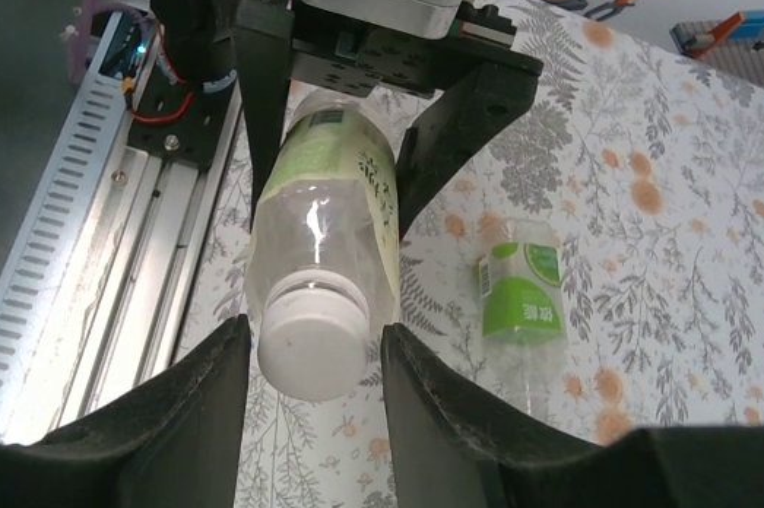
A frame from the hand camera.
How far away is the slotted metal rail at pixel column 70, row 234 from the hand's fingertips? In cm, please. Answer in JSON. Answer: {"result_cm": 33.9}
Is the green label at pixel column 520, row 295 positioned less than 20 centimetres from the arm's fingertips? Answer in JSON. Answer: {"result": false}
